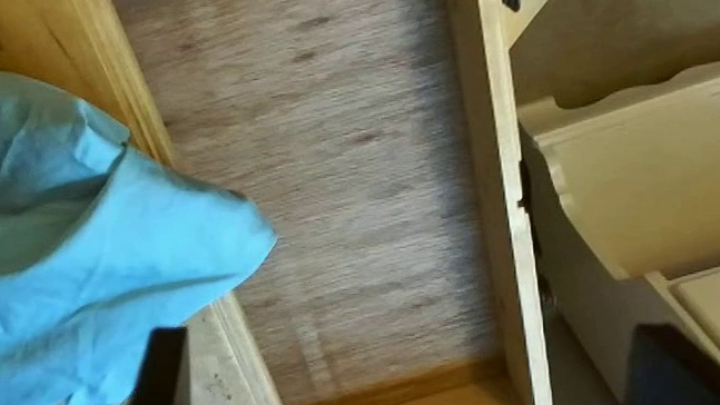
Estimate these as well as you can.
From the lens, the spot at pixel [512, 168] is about 58 cm away.
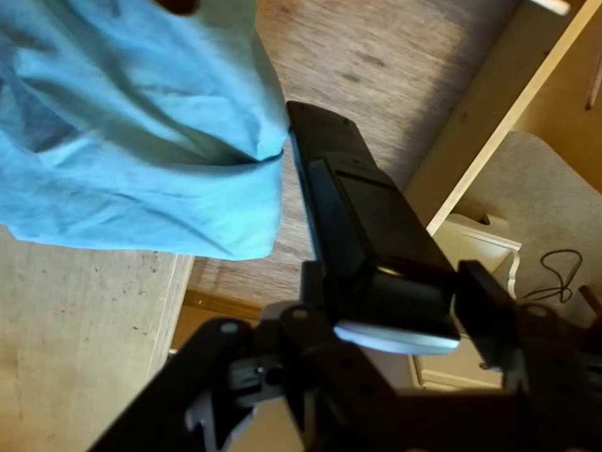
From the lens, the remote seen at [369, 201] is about 19 cm away.
